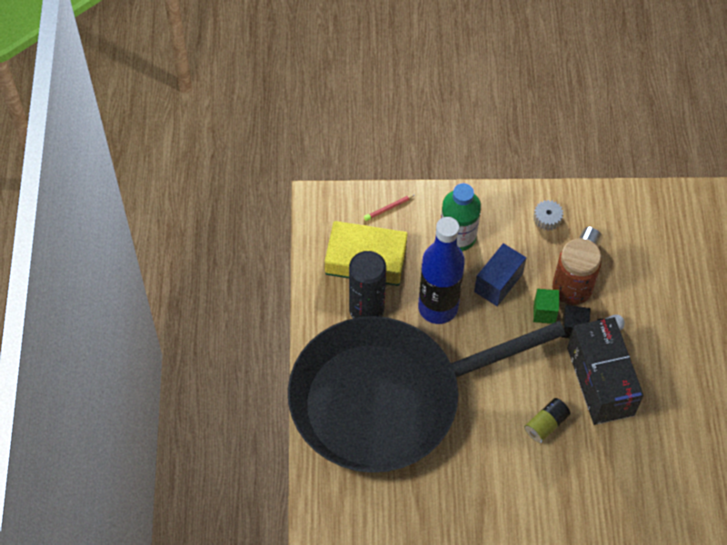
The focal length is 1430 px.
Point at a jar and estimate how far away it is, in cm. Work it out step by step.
Location: (577, 271)
Endpoints: (557, 266), (596, 277)
Span in the image = sqrt((596 - 557)^2 + (277 - 266)^2) = 41 px
Real span: about 5.8 cm
Distance from the camera = focal length * real span / span in the image = 1430 * 5.8 / 41 = 202.3 cm
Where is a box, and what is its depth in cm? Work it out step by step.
Location: (604, 371)
Endpoints: (588, 322), (621, 418)
Span in the image = sqrt((621 - 588)^2 + (418 - 322)^2) = 102 px
Real span: about 14.2 cm
Distance from the camera = focal length * real span / span in the image = 1430 * 14.2 / 102 = 199.1 cm
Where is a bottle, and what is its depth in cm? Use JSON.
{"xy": [463, 213], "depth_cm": 208.9}
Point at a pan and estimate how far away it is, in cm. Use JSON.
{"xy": [383, 391], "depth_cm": 205.4}
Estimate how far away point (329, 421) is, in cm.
203.0
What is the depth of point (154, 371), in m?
2.667
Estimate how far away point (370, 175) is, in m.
3.001
